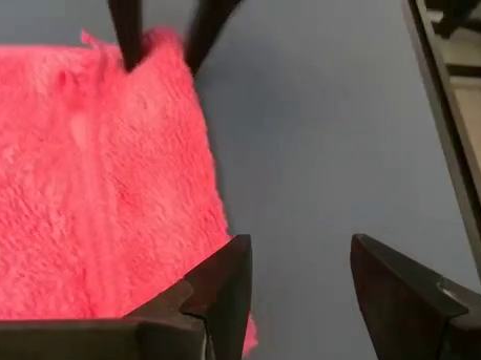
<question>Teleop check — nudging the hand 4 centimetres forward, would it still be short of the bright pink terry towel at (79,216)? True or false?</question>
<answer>false</answer>
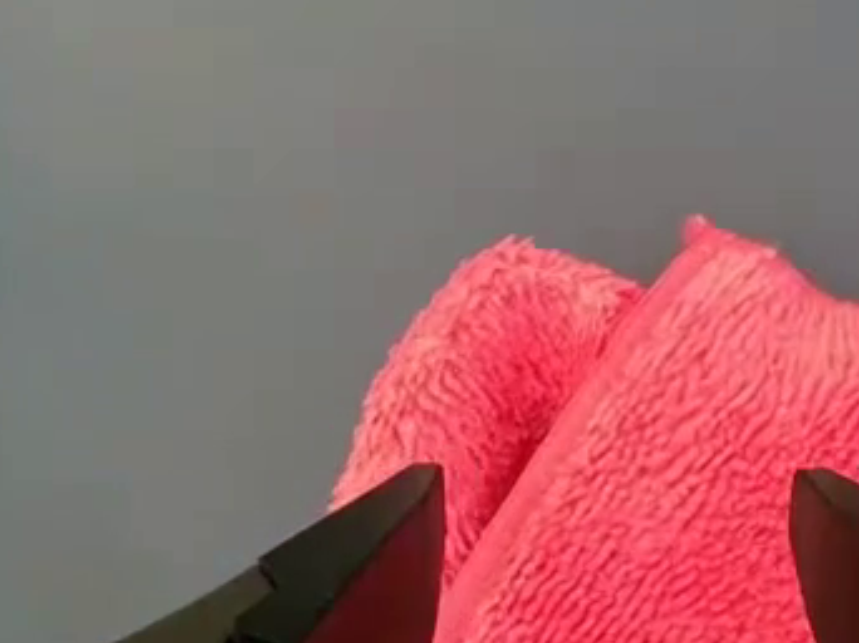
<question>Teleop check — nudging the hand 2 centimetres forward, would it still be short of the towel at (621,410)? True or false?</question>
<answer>true</answer>
